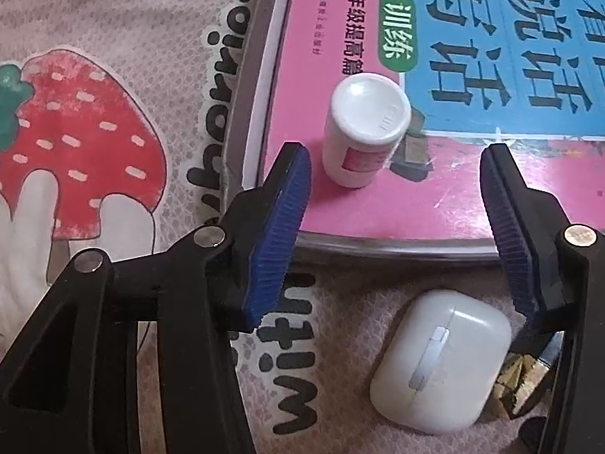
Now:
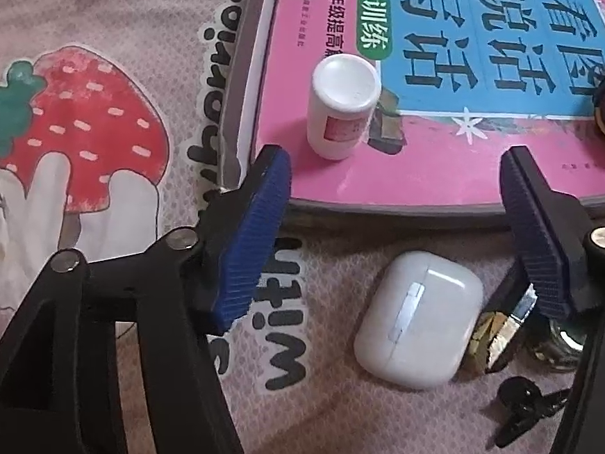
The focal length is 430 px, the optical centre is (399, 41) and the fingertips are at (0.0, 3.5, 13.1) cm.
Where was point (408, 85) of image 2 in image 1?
[435, 102]
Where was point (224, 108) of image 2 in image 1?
[229, 123]
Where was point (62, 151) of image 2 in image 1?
[49, 169]
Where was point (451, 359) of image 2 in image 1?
[474, 404]
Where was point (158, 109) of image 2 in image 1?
[154, 125]
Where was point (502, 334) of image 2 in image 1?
[530, 378]
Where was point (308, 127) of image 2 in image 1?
[324, 151]
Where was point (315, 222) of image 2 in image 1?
[330, 257]
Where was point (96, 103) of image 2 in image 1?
[86, 115]
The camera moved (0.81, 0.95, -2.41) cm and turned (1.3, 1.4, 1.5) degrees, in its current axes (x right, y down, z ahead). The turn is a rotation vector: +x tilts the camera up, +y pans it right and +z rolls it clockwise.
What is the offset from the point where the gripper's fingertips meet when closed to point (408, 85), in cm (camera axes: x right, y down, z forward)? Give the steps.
In image 1: (435, 102)
Lens distortion: small
Without the rotation = (435, 102) rotated by (-1.3, -1.4, -1.5) degrees = (426, 111)
Shift in y = 111 - 85 = 26 px
Pixels from centre = 111 - 41 = 70 px
Depth = (focal length × move down - pixels from centre × move ahead) / shift = (430 × 0.95 - 70 × (-2.41)) / 26 = (408.5 - (-168.7)) / 26 = 577.2 / 26 = 22.2 cm
Right of the camera = (x - centre x) × depth / focal length = (408 - 399) × 22.2 / 430 = 0.5 cm
Down from the camera = (y - centre y) × depth / focal length = (85 - 41) × 22.2 / 430 = 2.3 cm
From the fingertips = (right, down, depth) - fingertips = (0.5, 2.3, 22.2) - (0.0, 3.5, 13.1) = (0.5, -1.2, 9.1) cm
Would the fingertips close on that exact spot? no
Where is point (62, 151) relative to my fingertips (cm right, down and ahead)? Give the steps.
In image 1: (49, 169)
Lens distortion: too large to triangulate
Estimated depth ≈ 15.0 cm
Right of the camera ≈ -15.8 cm
Down from the camera ≈ 5.1 cm
From the fingertips = (right, down, depth) - fingertips = (-15.8, 5.1, 15.0) - (0.0, 3.5, 13.1) = (-15.8, 1.6, 1.9) cm
Would the fingertips close on that exact spot? no
